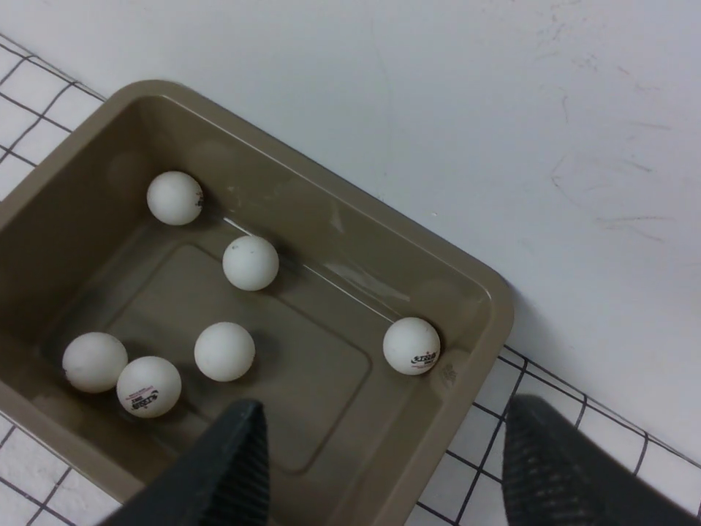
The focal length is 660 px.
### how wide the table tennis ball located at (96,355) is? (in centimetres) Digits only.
3.7

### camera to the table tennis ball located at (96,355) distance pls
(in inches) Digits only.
16.9

